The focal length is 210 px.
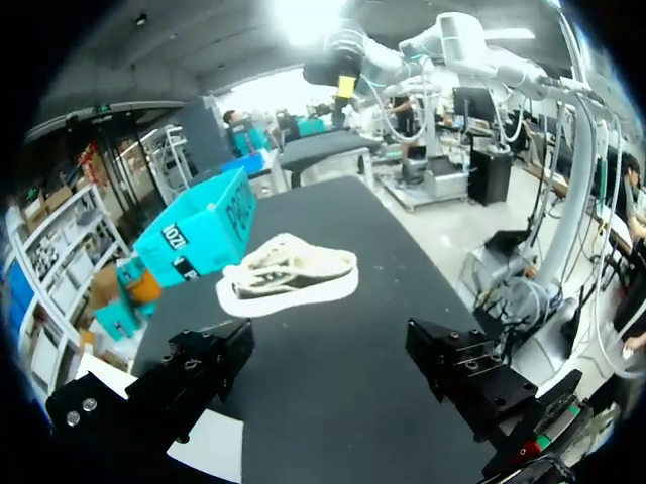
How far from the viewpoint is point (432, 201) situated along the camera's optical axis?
1.87m

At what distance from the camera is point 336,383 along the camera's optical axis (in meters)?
0.24

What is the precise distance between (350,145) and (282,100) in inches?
171.03

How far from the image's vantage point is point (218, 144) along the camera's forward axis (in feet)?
4.80

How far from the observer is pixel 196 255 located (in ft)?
1.46

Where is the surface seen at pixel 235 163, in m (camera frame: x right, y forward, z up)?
(-0.700, 1.404, 0.633)

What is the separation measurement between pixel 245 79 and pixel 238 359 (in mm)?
6028

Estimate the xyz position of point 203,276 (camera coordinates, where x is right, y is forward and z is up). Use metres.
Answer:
(-0.324, 0.479, -0.074)

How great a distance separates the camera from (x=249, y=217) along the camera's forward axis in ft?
2.12

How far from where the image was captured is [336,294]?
0.36 meters

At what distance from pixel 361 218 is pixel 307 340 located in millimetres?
352

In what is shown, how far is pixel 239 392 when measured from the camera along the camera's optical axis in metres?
0.24

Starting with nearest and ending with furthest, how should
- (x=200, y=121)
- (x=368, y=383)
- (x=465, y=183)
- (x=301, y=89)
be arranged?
(x=368, y=383) → (x=200, y=121) → (x=465, y=183) → (x=301, y=89)

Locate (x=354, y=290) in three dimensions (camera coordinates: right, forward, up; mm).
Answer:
(44, 364, -74)

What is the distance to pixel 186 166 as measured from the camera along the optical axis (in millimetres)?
2977

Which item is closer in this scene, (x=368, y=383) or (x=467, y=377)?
(x=467, y=377)

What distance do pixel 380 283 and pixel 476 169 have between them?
2.16 m

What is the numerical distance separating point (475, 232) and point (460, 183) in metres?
0.62

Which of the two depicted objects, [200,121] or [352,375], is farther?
[200,121]

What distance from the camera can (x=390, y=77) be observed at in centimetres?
43.1

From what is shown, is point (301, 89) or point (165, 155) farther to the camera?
point (301, 89)

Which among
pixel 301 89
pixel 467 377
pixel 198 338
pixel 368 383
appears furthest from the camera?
pixel 301 89

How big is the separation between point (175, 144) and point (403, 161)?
3.63m
